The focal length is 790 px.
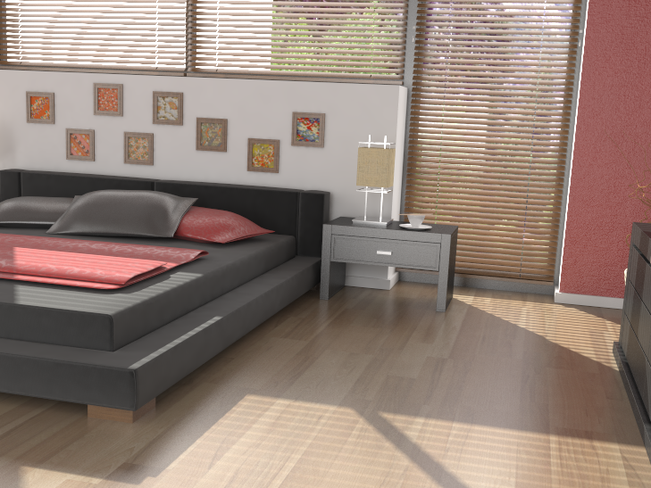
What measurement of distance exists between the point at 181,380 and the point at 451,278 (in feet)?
6.37

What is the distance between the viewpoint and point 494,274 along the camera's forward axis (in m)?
4.85

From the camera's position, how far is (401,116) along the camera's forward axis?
15.5ft

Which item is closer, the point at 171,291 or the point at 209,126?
the point at 171,291

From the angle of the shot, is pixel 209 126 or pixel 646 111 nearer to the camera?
pixel 646 111

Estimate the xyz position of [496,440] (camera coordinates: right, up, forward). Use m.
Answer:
(0.55, -0.63, 2.51)

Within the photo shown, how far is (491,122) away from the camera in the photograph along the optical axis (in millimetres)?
4738

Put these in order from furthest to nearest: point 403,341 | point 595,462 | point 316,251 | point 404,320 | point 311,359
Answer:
point 316,251
point 404,320
point 403,341
point 311,359
point 595,462

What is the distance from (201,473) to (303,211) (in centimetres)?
258

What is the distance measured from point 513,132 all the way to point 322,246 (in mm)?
1398

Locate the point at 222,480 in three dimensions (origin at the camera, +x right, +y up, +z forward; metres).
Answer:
(-0.28, -0.65, 2.15)

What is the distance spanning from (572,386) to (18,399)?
2.05 meters

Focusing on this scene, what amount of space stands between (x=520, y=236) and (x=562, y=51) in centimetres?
110

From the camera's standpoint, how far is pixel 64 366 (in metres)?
2.53

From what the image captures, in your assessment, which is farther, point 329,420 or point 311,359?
point 311,359

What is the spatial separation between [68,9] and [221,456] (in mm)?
4003

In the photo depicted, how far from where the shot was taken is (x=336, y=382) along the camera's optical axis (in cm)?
301

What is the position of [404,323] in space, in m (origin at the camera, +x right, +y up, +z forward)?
(0.40, -0.40, 3.95)

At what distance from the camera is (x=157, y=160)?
5.02m

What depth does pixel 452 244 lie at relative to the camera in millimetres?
4285

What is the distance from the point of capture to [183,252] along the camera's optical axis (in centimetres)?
367

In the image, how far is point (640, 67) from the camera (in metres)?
4.32

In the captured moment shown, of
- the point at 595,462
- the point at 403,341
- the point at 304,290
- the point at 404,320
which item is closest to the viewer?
the point at 595,462
